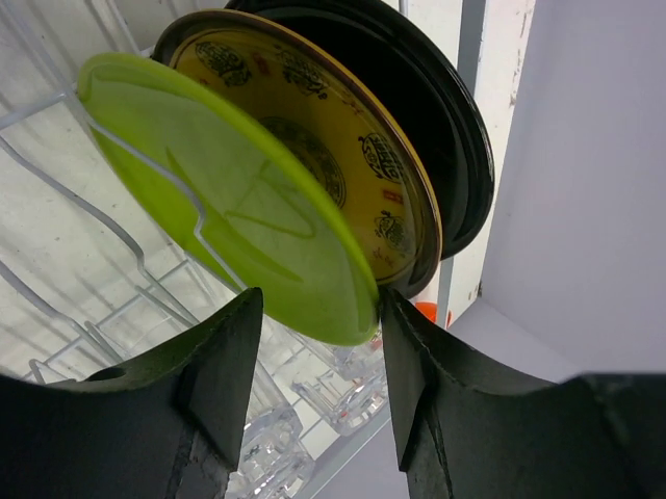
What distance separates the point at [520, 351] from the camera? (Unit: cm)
77.4 cm
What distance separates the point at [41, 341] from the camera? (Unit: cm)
21.8 cm
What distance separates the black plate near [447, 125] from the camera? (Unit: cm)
13.8 cm
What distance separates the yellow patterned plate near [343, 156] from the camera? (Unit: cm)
15.8 cm
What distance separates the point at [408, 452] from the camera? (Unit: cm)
9.8 cm
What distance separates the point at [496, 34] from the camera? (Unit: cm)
36.0 cm
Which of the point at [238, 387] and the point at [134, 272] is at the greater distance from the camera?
the point at [134, 272]
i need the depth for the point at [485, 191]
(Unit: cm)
15.5 cm
